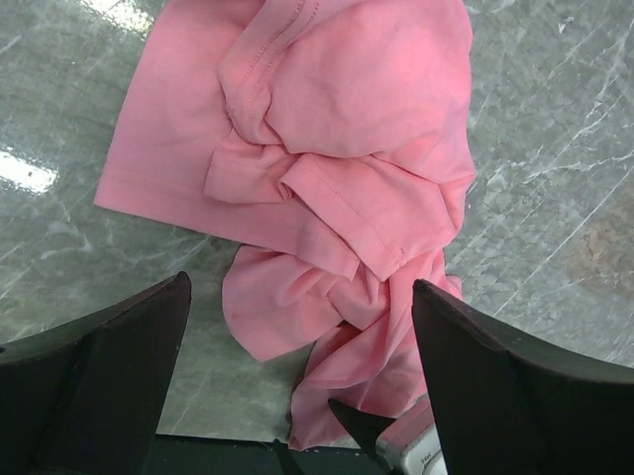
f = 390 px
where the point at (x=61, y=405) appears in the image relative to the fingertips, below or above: below
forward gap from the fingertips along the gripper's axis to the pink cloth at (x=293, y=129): 10 cm
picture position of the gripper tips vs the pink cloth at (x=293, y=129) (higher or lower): lower
